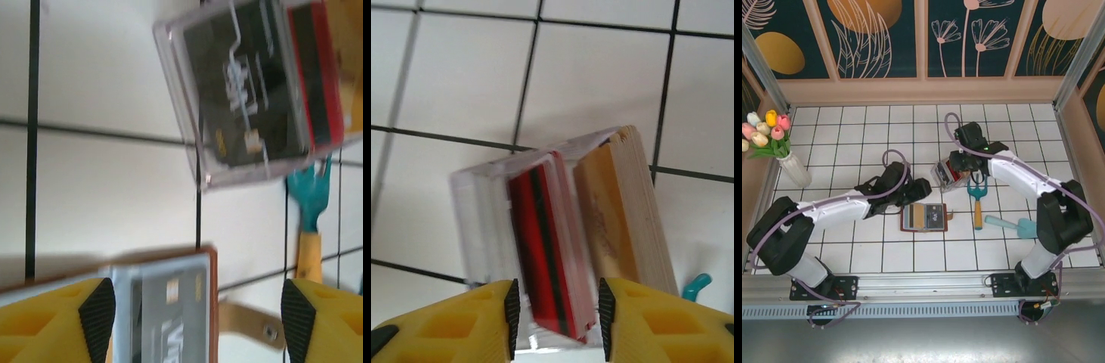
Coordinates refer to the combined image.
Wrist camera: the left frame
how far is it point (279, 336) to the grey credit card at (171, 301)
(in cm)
7 centimetres
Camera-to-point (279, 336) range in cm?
18 centimetres
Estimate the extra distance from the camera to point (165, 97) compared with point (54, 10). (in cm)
4 centimetres
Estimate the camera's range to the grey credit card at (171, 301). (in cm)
17 centimetres
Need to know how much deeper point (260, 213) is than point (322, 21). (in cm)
6 centimetres
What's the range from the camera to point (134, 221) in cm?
17 centimetres
